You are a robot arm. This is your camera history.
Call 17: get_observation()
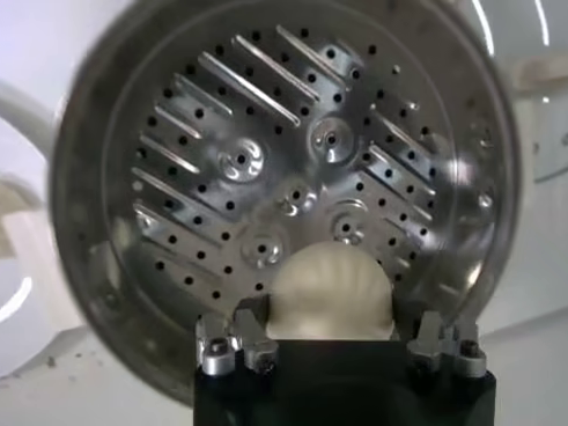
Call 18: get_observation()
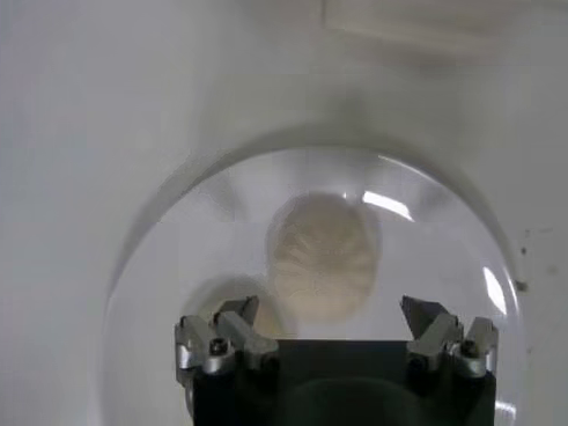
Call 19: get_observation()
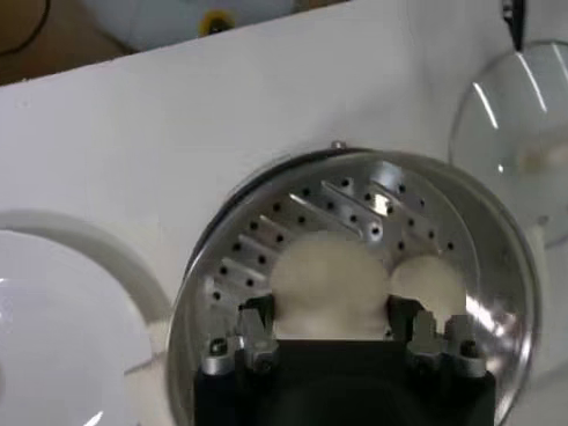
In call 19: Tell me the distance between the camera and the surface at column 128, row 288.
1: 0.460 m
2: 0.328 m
1
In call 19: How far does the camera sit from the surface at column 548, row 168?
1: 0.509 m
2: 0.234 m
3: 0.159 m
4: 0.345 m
1
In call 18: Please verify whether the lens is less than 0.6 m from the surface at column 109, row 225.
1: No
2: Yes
2
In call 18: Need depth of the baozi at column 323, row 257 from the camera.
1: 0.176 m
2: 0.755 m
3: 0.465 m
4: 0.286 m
4
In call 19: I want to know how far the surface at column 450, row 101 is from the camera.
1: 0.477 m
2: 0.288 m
1
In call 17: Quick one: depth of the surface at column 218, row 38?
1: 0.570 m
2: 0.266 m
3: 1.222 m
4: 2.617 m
2
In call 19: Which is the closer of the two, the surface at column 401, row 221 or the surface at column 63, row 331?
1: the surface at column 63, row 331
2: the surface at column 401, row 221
2
